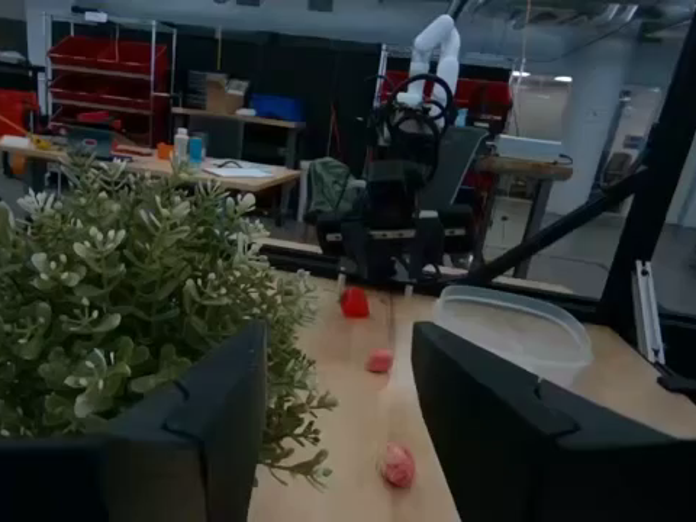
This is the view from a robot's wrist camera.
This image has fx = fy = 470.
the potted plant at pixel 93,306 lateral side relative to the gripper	left
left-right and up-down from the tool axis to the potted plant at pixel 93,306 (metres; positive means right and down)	-0.089, 0.021
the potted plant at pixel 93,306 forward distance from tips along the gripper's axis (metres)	0.066
